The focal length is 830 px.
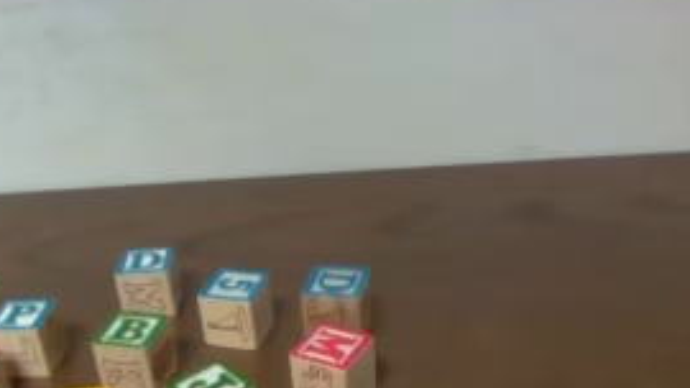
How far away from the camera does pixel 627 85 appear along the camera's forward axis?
1.973ft

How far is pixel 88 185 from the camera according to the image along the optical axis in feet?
2.096

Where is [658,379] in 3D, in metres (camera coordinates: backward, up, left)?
(-0.386, -0.086, -0.144)

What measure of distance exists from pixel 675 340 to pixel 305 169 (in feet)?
0.995

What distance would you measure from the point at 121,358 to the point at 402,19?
314mm

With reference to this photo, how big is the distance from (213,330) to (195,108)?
0.232 meters

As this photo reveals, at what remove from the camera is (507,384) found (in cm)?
38.8

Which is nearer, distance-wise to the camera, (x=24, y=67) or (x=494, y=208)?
(x=494, y=208)

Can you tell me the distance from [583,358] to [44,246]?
0.356m

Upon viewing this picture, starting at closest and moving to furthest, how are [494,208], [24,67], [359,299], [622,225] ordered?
[359,299], [622,225], [494,208], [24,67]

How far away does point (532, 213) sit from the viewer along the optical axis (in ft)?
1.801

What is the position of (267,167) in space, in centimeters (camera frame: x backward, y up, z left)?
(-63.0, 1.9, 6.0)

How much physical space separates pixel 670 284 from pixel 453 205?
0.155 meters

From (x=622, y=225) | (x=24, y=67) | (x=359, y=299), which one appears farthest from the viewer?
(x=24, y=67)

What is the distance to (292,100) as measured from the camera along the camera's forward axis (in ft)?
1.996

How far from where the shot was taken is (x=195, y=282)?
495 millimetres

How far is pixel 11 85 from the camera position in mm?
607

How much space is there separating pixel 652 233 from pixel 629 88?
0.433 ft

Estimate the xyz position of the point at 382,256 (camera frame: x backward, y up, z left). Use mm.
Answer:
(-507, -39, -22)

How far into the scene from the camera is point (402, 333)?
0.433m

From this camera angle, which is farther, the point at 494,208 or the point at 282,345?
the point at 494,208

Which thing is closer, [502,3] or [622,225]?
[622,225]

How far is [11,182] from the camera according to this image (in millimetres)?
639
